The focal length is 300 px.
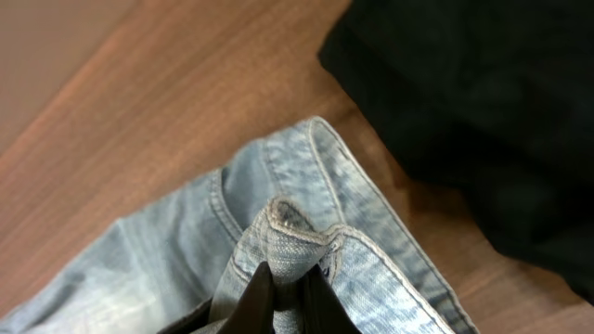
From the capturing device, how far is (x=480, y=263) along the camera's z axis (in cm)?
19.1

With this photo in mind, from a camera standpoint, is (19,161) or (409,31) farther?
(19,161)

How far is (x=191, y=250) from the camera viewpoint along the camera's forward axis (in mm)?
244

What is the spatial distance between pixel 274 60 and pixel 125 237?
0.670ft

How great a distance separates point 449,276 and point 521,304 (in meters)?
0.041

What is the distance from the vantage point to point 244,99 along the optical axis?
26.0 centimetres

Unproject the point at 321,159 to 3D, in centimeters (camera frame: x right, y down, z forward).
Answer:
(2.0, -0.5, 22.1)

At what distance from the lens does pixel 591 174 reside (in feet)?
0.393

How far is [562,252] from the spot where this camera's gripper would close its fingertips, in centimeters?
11.1

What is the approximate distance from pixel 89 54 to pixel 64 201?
164mm

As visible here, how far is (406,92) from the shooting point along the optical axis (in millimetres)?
178

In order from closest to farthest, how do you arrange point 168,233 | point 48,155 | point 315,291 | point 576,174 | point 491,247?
point 315,291, point 576,174, point 491,247, point 168,233, point 48,155

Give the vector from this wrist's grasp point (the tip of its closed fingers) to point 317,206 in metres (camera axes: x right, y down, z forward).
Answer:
(0.017, -0.006, 0.121)

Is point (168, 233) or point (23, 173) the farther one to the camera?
point (23, 173)

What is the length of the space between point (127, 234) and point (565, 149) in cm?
30.7

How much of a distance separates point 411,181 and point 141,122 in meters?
0.255

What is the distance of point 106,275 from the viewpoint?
0.281 m

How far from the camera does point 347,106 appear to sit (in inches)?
9.04

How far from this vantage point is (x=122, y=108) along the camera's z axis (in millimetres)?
308

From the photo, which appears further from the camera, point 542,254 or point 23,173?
point 23,173

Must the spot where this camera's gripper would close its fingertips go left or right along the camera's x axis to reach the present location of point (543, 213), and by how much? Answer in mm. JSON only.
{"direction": "right", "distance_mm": 108}

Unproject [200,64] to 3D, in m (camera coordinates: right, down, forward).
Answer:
(-0.088, -0.095, 0.280)

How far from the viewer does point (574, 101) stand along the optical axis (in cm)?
12.2

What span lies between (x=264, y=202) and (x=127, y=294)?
0.542 feet

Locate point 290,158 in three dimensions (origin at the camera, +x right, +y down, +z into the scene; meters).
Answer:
(-0.003, -0.006, 0.229)

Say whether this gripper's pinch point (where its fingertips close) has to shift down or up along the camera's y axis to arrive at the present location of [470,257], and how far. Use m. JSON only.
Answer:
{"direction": "down", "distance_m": 0.024}

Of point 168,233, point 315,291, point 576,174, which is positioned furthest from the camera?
point 168,233
